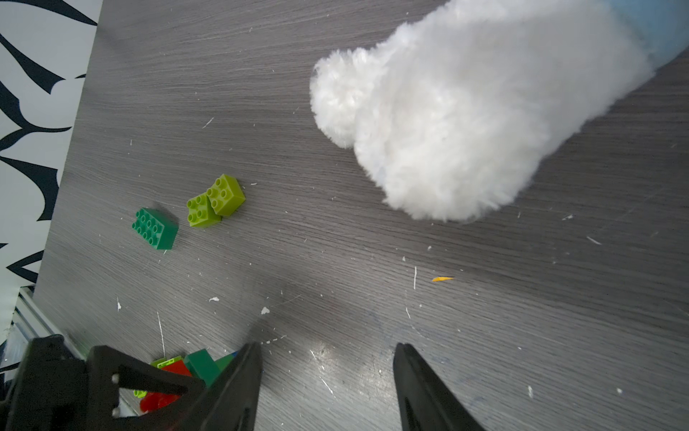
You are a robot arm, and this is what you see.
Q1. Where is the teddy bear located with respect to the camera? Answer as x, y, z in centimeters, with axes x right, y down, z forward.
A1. (3.6, -2.6, 6.4)

